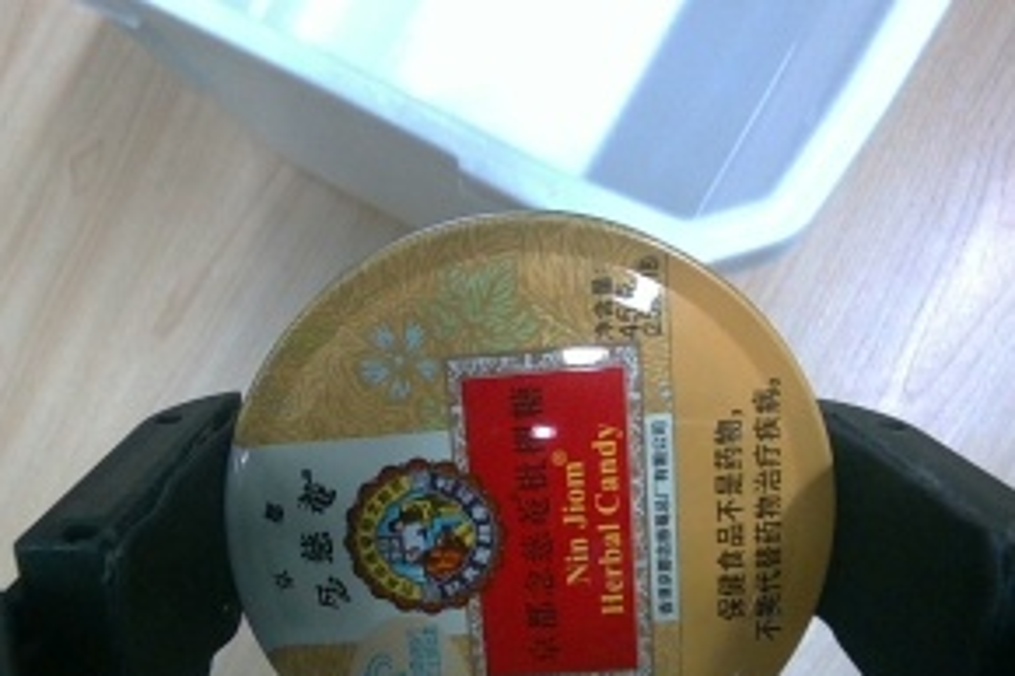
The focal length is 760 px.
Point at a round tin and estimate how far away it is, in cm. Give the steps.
Location: (533, 488)
Edges: (229, 504), (831, 504)
Size in the image = 831 − 229 = 602 px
True size ≈ 6.7 cm
Distance from the camera = focal length × true size / size in the image = 760 × 6.7 / 602 = 8.5 cm
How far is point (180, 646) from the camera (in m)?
0.077
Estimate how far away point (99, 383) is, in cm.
26.8
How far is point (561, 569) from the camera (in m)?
0.083
